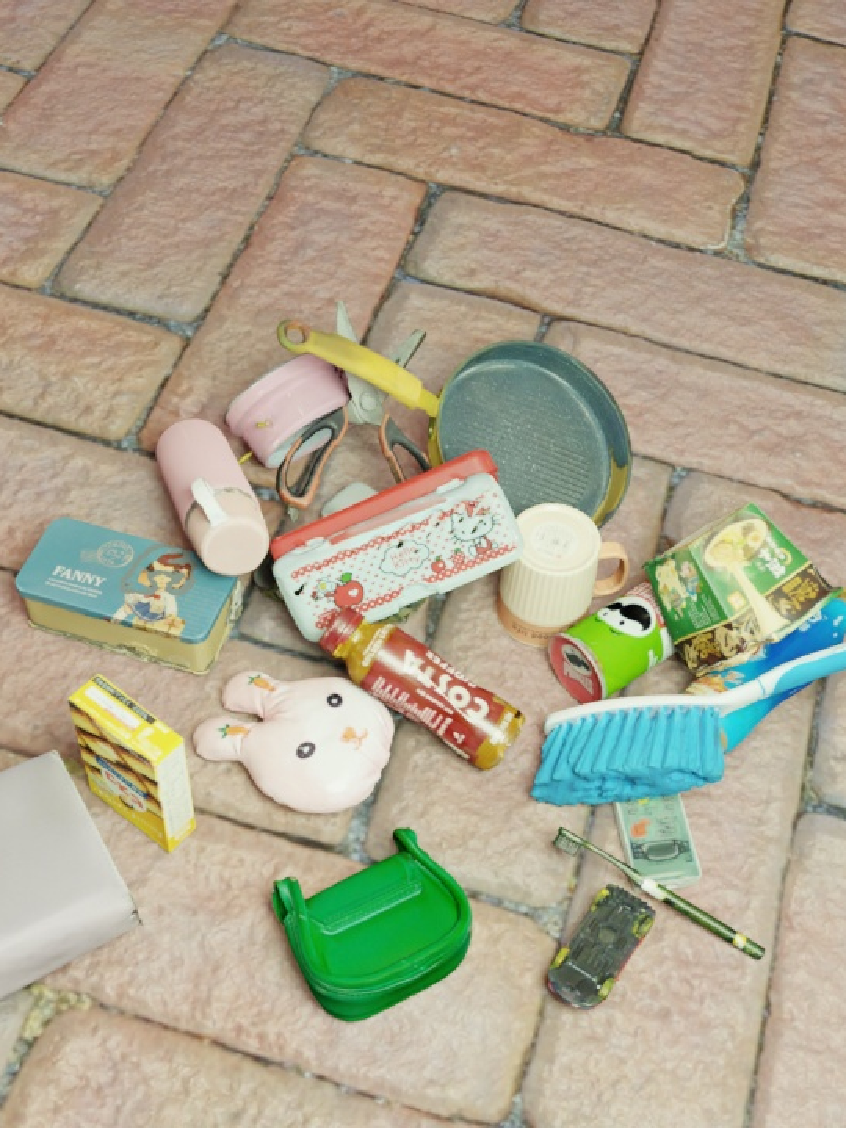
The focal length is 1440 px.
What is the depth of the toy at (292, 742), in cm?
115.5
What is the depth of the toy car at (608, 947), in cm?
108.6
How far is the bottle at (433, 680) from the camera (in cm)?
116.3
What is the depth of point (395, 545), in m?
1.152
